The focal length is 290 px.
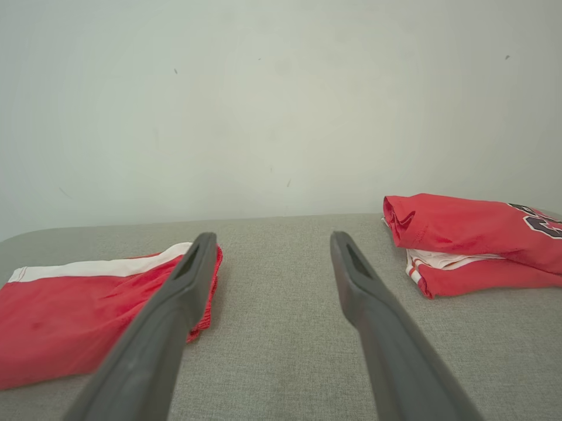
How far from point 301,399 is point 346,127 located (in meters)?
0.45

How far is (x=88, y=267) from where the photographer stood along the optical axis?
36.6cm

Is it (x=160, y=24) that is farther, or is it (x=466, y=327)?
(x=160, y=24)

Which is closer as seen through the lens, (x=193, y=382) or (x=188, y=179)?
(x=193, y=382)

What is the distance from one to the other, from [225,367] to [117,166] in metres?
0.56

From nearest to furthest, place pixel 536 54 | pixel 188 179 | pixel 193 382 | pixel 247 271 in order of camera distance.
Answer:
1. pixel 193 382
2. pixel 247 271
3. pixel 536 54
4. pixel 188 179

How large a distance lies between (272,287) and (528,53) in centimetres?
53.4

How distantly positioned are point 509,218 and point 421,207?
0.10 meters

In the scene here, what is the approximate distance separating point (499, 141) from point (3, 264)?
34.78 inches

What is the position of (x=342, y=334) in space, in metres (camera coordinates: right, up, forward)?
(0.055, -0.113, 0.259)

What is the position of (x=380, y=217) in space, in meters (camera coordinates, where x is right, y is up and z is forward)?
(0.152, -0.011, 0.441)

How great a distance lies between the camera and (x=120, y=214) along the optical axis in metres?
0.71

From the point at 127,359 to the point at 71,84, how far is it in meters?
0.70

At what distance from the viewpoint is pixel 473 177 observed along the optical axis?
54.0 cm

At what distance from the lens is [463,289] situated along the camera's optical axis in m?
0.27

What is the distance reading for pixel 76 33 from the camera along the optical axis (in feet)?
1.68

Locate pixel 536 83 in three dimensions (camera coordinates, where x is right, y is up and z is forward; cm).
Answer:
(41.8, 20.8, 44.9)

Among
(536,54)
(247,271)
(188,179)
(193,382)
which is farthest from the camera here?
(188,179)

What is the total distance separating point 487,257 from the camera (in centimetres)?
29.7

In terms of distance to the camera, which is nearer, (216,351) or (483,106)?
(216,351)

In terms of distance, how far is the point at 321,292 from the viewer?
0.30 m

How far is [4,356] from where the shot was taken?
0.25 m

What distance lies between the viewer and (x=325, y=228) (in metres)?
0.42
